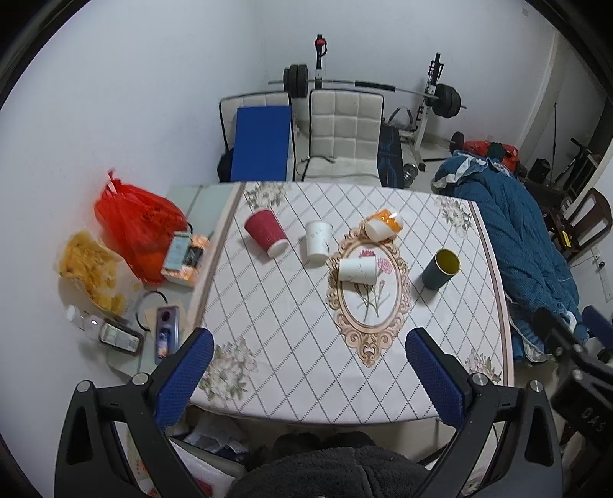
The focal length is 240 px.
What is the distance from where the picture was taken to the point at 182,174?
885mm

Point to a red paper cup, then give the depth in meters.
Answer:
(266, 231), 0.594 meters

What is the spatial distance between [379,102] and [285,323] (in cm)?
118.9

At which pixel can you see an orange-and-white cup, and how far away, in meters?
[385,224], 0.595 meters

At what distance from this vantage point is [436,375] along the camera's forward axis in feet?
0.27

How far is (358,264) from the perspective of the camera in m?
0.54

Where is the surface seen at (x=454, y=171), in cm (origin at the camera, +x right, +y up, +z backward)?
(113.4, 68.3, -146.4)

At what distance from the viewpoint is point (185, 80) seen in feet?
2.25

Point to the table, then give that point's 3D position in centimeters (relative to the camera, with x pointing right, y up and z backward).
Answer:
(291, 363), at (-3.6, -23.1, -49.2)

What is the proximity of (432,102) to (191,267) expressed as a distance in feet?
7.33

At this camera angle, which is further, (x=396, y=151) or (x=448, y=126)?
(x=448, y=126)

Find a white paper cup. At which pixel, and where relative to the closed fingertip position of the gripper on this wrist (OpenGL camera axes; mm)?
(357,269), offset (116, 13, -408)

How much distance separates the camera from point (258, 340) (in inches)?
20.47

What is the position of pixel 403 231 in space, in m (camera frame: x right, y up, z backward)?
(0.286, 0.085, -0.663)

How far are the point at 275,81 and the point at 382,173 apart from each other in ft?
4.35

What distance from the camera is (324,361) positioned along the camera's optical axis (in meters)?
0.49

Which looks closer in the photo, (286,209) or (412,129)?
(286,209)

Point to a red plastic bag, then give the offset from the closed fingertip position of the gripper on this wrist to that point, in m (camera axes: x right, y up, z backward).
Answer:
[138, 229], offset (-0.459, 0.118, -0.382)

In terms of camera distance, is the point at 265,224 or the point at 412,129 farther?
the point at 412,129

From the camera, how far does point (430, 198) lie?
73.5cm

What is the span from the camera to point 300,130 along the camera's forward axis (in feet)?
7.09

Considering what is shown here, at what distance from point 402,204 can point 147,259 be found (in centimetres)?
80.0
